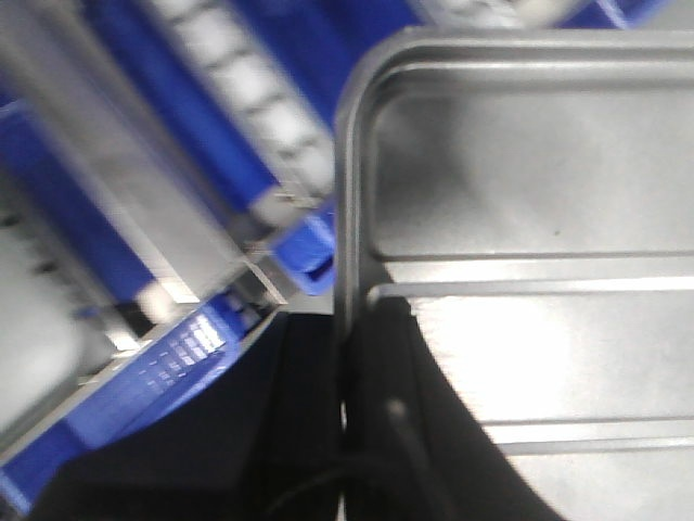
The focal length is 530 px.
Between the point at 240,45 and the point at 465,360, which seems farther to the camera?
the point at 240,45

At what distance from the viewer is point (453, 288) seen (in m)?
0.13

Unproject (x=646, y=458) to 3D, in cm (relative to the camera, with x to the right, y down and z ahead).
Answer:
(8.6, 6.1, 14.8)

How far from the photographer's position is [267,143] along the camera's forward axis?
305 mm

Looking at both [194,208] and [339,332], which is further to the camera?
[194,208]

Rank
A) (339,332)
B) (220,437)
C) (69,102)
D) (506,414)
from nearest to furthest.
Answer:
(220,437) < (339,332) < (506,414) < (69,102)

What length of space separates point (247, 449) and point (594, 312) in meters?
0.10

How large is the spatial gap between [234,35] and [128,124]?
0.08 metres

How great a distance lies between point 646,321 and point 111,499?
0.13 meters

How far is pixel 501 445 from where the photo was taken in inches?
5.71

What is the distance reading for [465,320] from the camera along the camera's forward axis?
5.17 inches

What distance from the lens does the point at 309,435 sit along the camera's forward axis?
0.247 feet

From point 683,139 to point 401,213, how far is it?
6.8 cm

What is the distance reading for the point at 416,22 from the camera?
1.050ft

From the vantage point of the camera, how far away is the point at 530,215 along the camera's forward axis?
12.8cm

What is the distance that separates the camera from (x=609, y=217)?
0.426ft

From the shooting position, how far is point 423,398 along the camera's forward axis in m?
0.08

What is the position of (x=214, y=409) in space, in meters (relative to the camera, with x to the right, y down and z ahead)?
(-0.016, 0.024, 0.073)

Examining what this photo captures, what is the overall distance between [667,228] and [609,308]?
0.02 m

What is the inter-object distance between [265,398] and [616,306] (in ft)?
0.33

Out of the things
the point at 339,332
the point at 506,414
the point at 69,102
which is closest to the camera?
the point at 339,332

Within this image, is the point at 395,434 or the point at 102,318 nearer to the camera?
the point at 395,434

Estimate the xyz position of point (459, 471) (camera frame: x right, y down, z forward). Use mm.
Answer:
(15, 28, 63)
